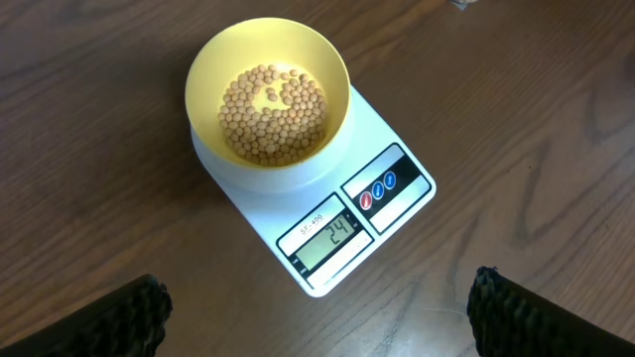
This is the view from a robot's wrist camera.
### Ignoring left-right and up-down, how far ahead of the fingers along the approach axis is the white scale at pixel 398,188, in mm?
Roughly 186mm ahead of the tips.

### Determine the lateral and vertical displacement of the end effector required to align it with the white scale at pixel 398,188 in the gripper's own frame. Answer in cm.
Move the gripper 7.1cm right and 6.4cm down.

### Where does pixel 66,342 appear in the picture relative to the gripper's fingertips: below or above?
In the picture, pixel 66,342 is below the gripper's fingertips.

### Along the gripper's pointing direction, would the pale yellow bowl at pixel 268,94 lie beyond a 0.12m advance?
yes

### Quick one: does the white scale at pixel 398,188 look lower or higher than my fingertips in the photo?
The white scale at pixel 398,188 is higher in the photo.

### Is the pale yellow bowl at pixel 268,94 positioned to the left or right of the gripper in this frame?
From what I can see, left.

